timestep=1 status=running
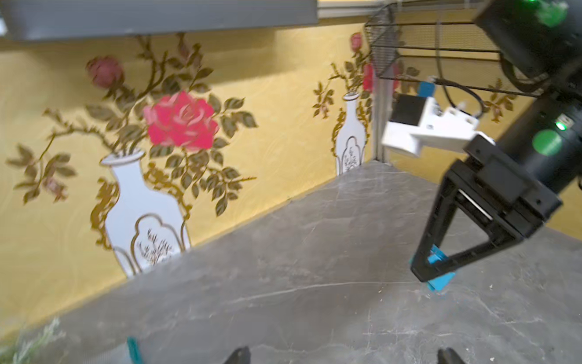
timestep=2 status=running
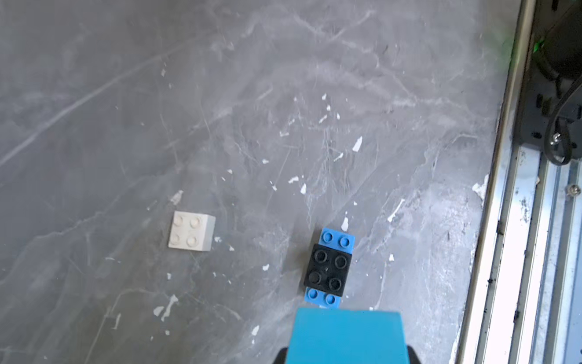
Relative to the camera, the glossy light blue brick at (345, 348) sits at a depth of 0.074 metres.
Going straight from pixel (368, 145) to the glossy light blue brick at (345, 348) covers 0.246 metres.
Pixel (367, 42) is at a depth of 0.324 metres.
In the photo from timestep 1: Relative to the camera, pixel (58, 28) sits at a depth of 0.350 metres.
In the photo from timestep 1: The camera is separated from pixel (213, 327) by 0.466 metres.
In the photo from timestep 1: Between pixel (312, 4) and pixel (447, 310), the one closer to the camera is pixel (447, 310).
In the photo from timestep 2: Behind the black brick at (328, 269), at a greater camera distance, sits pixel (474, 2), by 0.089 metres.
